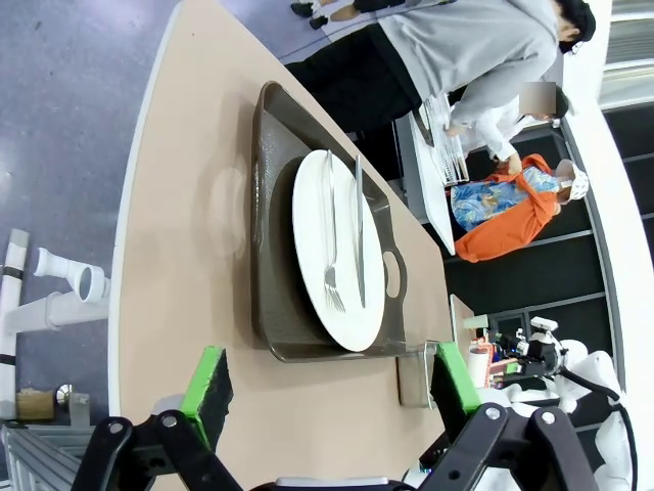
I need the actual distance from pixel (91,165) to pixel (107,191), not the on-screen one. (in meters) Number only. 0.108
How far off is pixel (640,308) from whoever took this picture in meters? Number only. 3.351
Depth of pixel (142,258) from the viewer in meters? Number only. 0.226
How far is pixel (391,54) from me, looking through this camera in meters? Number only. 0.983
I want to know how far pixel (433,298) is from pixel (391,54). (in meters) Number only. 0.727
